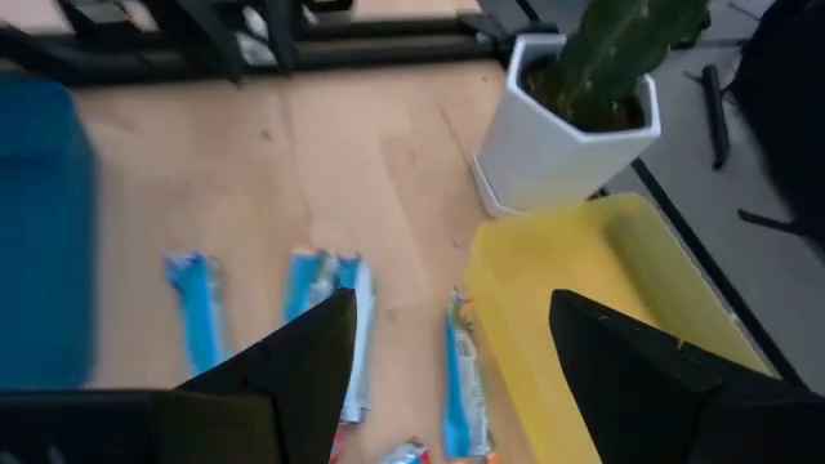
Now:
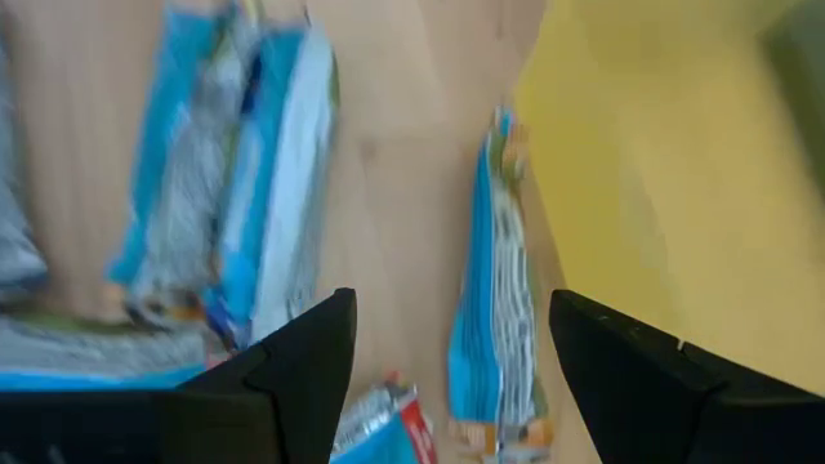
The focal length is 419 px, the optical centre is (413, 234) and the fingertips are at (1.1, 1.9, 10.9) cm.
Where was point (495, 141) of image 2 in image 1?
[454, 305]
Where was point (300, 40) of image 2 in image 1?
[357, 265]
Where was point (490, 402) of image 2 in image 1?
[466, 446]
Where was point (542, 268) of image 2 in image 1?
[489, 373]
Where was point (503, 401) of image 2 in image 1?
[472, 444]
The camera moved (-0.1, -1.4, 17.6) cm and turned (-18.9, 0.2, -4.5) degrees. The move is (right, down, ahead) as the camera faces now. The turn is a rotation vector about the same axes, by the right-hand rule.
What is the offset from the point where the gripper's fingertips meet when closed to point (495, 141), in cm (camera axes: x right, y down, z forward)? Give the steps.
Match in image 1: (454, 305)
Lens distortion: small
Without the rotation = (454, 305) rotated by (18.9, -0.2, 4.5) degrees = (452, 169)
Parallax in x = 452 - 495 = -43 px
Pixels from centre = 452 - 413 = 39 px
Depth = (focal length · move right - pixels from centre · move ahead) / parallax = (419 · (-0.1) - 39 · 17.6) / (-43) = (-41.9 - 686.4) / (-43) = -728.3 / (-43) = 16.9 cm
Right of the camera = (x - centre x) · depth / focal length = (495 - 413) · 16.9 / 419 = 3.3 cm
Down from the camera = (y - centre y) · depth / focal length = (141 - 234) · 16.9 / 419 = -3.8 cm
From the fingertips = (right, down, depth) - fingertips = (3.3, -3.8, 16.9) - (1.1, 1.9, 10.9) = (2.2, -5.7, 6.0) cm
Between the fingers? no
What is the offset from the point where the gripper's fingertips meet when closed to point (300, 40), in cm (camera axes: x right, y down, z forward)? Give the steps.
Match in image 1: (357, 265)
Lens distortion: small
Without the rotation = (357, 265) rotated by (18.9, -0.2, 4.5) degrees = (357, 120)
Parallax in y = 120 - 40 = 80 px
Pixels from centre = 120 - 234 = -114 px
Depth = (focal length · move down - pixels from centre · move ahead) / parallax = (419 · (-1.4) - (-114) · 17.6) / 80 = (-586.6 - (-2006.4)) / 80 = 1419.8 / 80 = 17.7 cm
Right of the camera = (x - centre x) · depth / focal length = (300 - 413) · 17.7 / 419 = -4.8 cm
Down from the camera = (y - centre y) · depth / focal length = (40 - 234) · 17.7 / 419 = -8.2 cm
From the fingertips = (right, down, depth) - fingertips = (-4.8, -8.2, 17.7) - (1.1, 1.9, 10.9) = (-5.9, -10.1, 6.8) cm
Between the fingers? no
